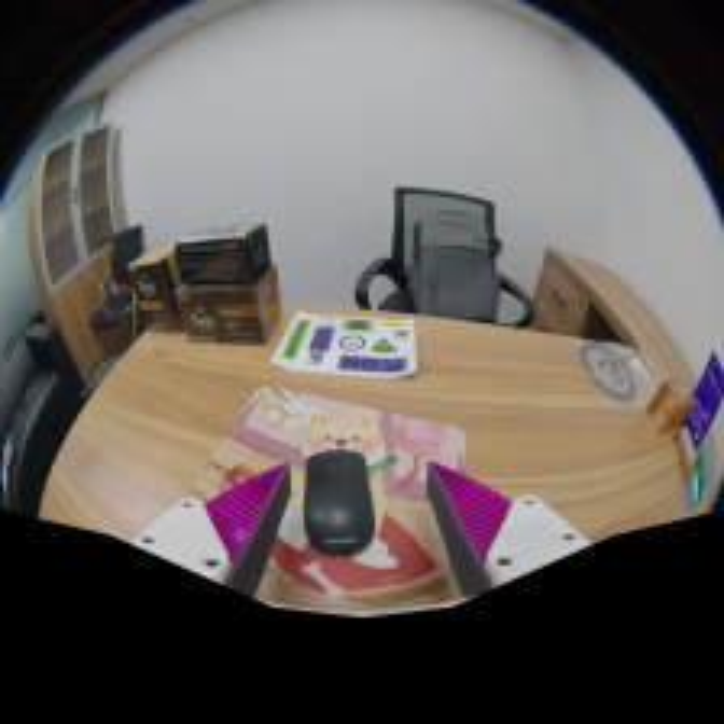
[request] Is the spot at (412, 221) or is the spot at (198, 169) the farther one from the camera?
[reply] The spot at (198, 169).
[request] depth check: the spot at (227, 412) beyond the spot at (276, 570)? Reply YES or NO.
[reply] YES.
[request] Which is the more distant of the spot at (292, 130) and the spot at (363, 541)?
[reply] The spot at (292, 130).
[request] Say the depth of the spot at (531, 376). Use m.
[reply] 0.378 m.
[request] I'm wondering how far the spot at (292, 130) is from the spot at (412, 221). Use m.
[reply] 0.866 m.
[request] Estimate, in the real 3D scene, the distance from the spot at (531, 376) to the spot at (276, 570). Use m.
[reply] 0.417 m.
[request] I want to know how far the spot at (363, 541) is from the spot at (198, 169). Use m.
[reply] 1.965 m.
